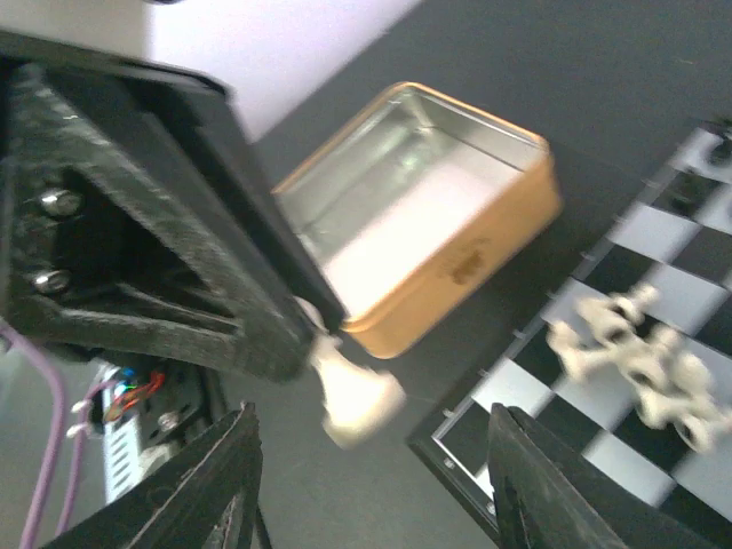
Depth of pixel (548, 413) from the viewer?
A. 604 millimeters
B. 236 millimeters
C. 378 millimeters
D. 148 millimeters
B
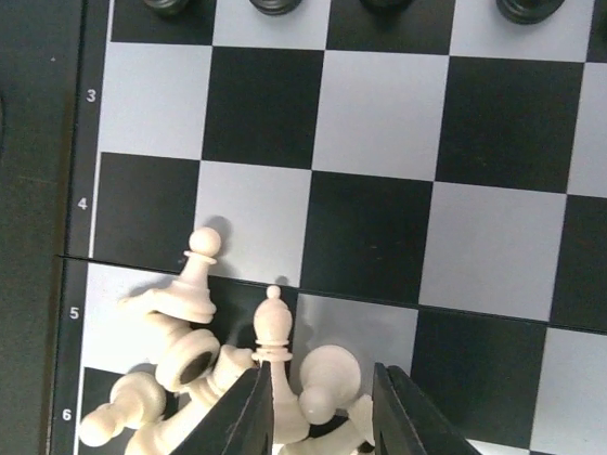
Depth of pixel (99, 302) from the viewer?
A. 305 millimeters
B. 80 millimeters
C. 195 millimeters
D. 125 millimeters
D
